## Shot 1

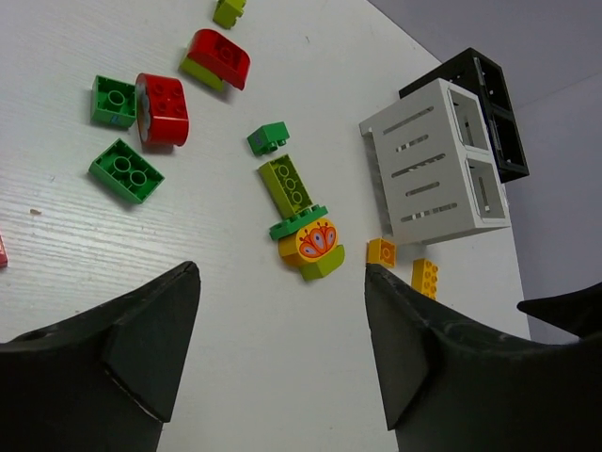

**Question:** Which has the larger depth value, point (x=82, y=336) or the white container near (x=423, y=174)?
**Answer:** The white container near (x=423, y=174) is the farther one.

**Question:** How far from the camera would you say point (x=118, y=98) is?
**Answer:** Its depth is about 31.1cm.

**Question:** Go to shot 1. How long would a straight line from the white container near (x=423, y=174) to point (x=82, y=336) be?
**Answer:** ~45.1cm

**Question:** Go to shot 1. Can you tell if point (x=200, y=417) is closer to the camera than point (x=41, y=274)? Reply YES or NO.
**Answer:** NO

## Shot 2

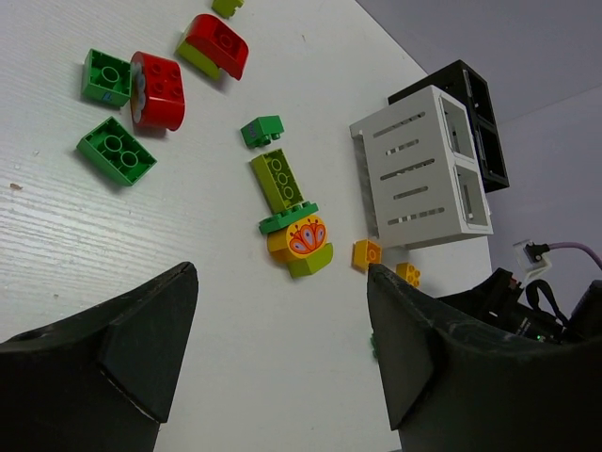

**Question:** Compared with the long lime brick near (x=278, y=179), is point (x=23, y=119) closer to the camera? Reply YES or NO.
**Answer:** YES

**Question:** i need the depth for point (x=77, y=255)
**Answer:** Around 26.9cm.

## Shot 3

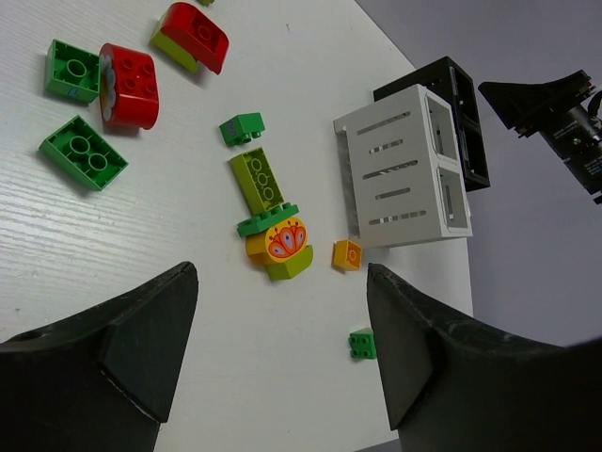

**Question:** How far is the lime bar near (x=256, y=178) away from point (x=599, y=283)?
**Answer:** Around 72.7cm.

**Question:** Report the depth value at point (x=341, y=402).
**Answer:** It's 45.0cm away.

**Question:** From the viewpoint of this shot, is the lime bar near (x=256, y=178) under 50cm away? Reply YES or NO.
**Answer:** YES

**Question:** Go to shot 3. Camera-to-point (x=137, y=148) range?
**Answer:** 31.4cm from the camera.

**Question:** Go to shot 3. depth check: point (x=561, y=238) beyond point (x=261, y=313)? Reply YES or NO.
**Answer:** YES

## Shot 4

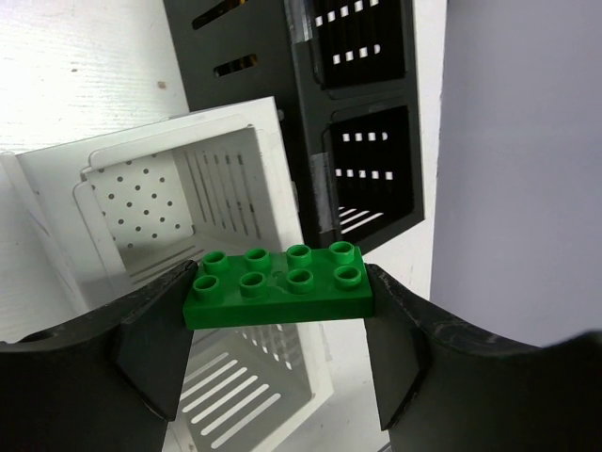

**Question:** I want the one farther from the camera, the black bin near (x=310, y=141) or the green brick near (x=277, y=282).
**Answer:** The black bin is deeper.

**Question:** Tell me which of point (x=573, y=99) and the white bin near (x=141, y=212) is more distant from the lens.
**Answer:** My answer is point (x=573, y=99).

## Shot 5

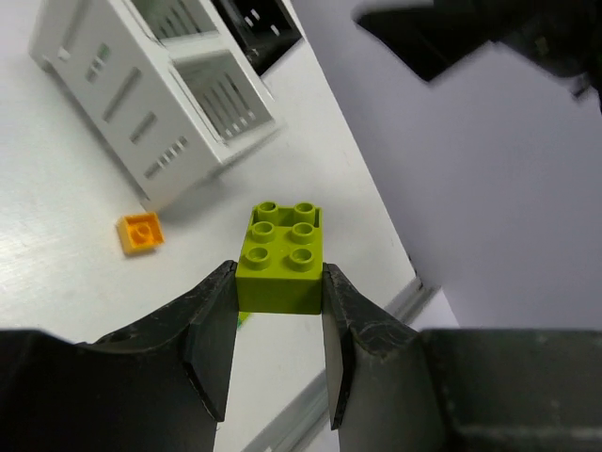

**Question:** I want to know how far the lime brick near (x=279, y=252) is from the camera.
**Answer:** Approximately 14.1cm.

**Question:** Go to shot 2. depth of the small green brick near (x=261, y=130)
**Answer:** Roughly 38.0cm.

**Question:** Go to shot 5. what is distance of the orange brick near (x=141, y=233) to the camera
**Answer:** Roughly 35.1cm.

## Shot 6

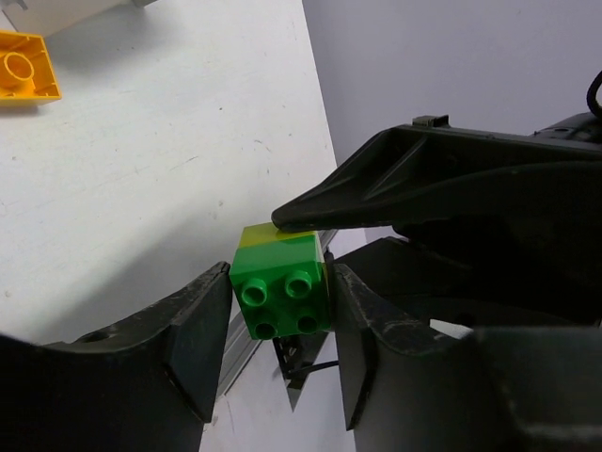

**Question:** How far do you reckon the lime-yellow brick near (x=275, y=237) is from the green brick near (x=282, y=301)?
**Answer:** Straight line: 2.8cm.

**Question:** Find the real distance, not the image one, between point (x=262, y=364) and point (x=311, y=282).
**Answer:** It's about 30.2cm.

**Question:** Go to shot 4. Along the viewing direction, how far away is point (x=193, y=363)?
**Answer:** The camera is 28.0cm from point (x=193, y=363).

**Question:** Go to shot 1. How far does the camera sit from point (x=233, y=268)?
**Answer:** I'd say 36.2cm.

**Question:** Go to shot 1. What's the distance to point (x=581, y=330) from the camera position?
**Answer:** Around 45.2cm.

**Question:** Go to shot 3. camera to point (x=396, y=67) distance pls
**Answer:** Approximately 71.6cm.

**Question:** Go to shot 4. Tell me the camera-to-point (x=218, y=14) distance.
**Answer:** Depth: 21.6cm.

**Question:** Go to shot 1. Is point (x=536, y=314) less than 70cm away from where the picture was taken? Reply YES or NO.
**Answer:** YES

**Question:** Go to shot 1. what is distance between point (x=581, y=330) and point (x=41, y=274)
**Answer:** About 57.8cm, straight-line.

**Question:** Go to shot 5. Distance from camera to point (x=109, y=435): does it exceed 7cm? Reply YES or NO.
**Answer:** NO

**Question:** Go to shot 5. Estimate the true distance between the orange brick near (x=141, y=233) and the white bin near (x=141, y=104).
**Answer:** ~11.8cm

